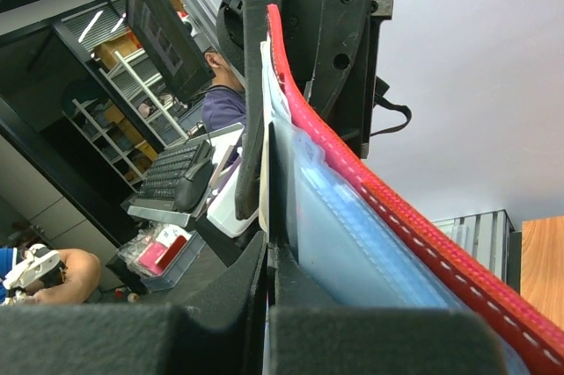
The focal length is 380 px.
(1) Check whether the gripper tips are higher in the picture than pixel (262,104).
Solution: No
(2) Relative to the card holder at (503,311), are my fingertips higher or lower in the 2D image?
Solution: Higher
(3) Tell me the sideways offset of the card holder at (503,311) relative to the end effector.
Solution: Right: 49 mm
